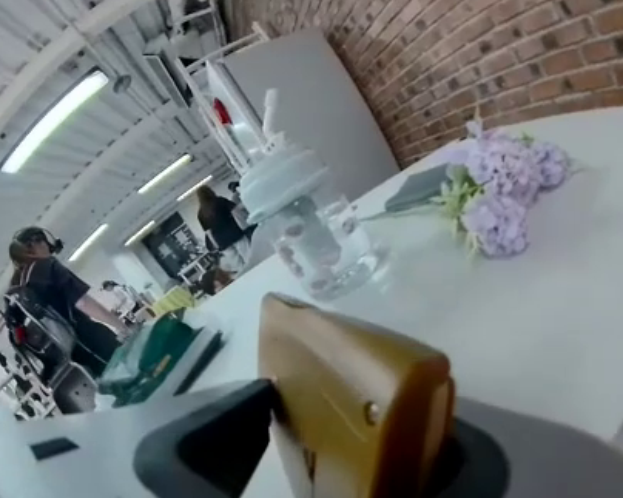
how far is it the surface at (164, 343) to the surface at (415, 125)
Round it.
116 cm
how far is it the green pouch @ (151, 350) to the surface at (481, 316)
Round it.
32 cm
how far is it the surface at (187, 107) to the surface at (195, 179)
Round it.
194 cm
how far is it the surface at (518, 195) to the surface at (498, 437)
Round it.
16 cm
